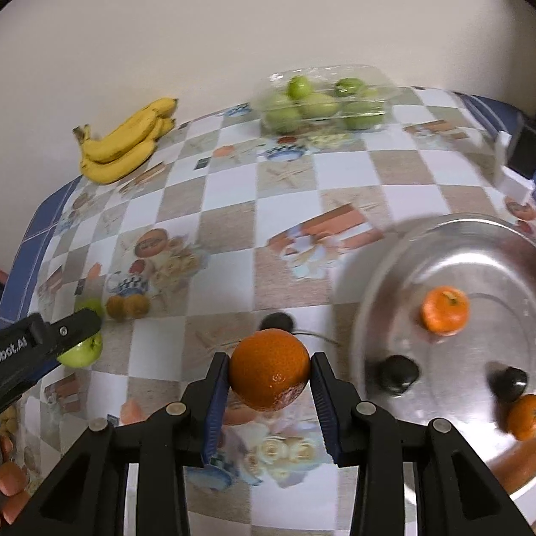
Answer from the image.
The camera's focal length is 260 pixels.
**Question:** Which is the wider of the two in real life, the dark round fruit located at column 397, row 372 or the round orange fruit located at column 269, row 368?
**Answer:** round orange fruit

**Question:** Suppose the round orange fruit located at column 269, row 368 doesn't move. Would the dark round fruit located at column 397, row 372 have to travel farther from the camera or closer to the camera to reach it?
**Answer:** closer

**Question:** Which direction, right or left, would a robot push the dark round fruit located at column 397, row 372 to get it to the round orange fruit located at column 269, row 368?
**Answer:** left

